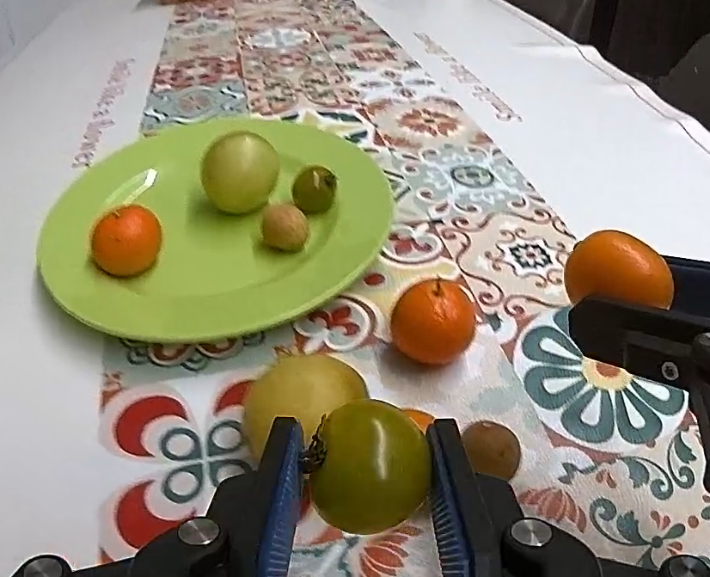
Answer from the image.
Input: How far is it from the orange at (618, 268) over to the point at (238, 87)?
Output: About 0.447 m
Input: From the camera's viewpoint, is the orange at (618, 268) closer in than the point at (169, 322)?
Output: Yes
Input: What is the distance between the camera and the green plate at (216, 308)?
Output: About 0.254 m
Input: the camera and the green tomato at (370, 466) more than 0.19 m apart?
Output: No
